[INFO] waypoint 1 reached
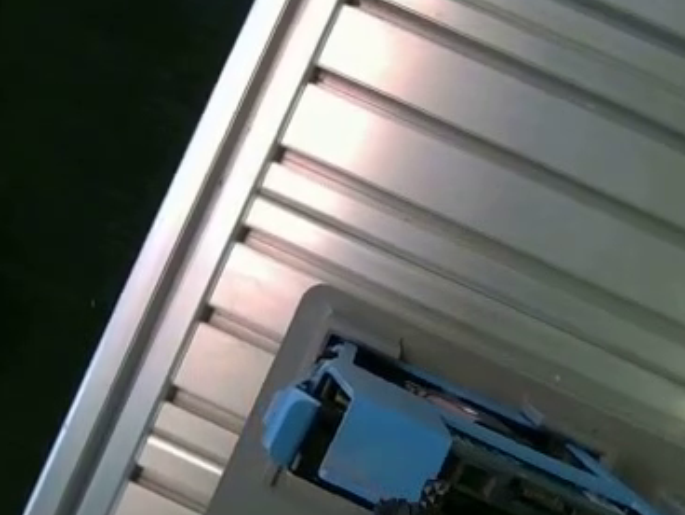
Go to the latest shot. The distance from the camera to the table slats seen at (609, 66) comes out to 325 millimeters.
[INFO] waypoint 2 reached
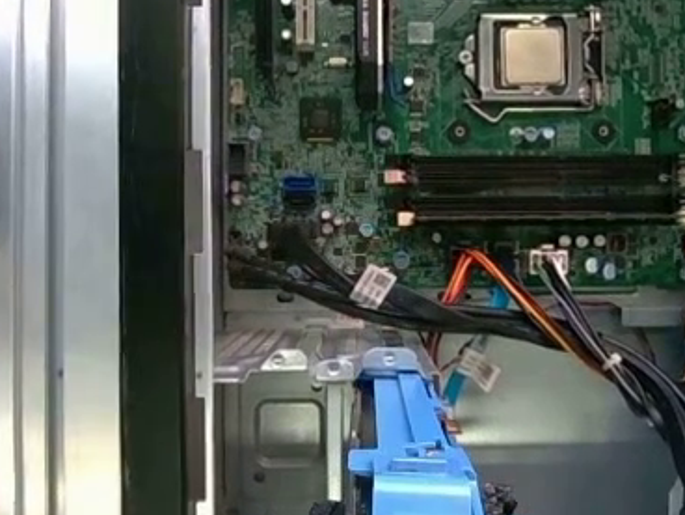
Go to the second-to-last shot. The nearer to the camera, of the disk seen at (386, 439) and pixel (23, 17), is the disk seen at (386, 439).
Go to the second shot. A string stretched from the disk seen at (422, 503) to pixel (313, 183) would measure 261 millimeters.
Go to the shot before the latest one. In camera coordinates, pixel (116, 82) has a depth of 1162 millimeters.
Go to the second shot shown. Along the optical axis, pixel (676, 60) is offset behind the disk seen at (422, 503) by 250 millimeters.
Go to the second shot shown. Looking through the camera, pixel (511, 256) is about 362 millimeters away.
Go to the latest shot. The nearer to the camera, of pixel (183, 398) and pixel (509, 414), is pixel (183, 398).
